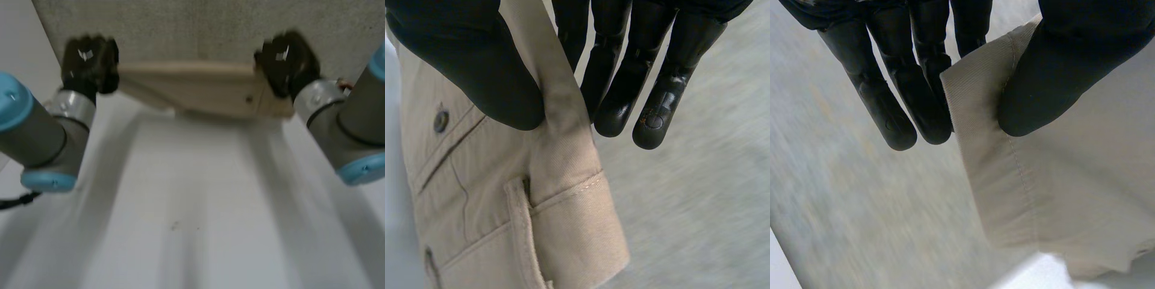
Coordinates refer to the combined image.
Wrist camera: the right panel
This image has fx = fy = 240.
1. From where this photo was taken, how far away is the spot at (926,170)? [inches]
23.1 in
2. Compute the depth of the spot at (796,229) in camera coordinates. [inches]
21.2 in
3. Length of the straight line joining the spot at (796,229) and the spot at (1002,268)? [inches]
19.4 in
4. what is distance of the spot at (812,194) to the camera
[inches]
21.8 in
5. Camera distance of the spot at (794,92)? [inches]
23.2 in
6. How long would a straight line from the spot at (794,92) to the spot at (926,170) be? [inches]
15.2 in
